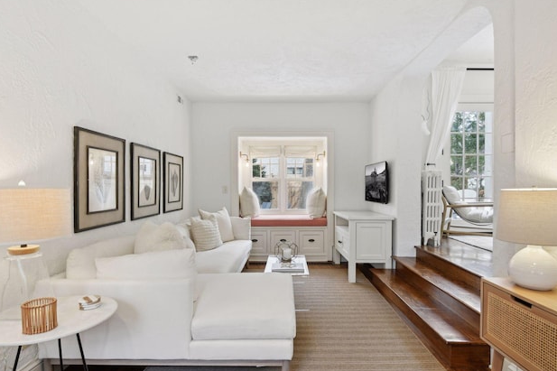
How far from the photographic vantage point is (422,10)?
7.93ft

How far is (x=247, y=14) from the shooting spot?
2.46 metres

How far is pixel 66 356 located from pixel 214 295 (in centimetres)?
90

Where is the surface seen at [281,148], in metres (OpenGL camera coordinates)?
(0.05, 0.68, -5.78)

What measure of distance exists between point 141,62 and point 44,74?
1.39 meters

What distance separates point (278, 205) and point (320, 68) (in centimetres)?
283

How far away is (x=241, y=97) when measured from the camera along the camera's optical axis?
4.69m

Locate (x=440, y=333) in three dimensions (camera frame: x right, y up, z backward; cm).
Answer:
(117, -107, -226)

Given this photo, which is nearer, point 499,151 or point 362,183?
point 499,151

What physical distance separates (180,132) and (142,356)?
3.22m

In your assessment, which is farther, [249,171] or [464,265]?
[249,171]

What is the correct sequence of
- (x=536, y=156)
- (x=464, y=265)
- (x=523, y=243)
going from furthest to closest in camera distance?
(x=464, y=265) → (x=536, y=156) → (x=523, y=243)

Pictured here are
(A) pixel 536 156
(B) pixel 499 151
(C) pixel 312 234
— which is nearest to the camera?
(A) pixel 536 156

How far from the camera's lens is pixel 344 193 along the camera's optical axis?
16.7 ft

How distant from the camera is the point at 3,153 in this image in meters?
1.66

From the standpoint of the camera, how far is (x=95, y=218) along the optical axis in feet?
7.92

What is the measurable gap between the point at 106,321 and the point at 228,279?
2.90 feet

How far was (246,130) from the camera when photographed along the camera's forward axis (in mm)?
5040

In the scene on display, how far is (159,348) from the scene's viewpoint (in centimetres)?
182

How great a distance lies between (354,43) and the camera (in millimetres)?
2974

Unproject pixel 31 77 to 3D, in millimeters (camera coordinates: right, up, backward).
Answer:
(-1455, 637, -1834)

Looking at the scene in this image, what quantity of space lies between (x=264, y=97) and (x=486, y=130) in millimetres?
3358

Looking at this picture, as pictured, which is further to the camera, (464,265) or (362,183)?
(362,183)
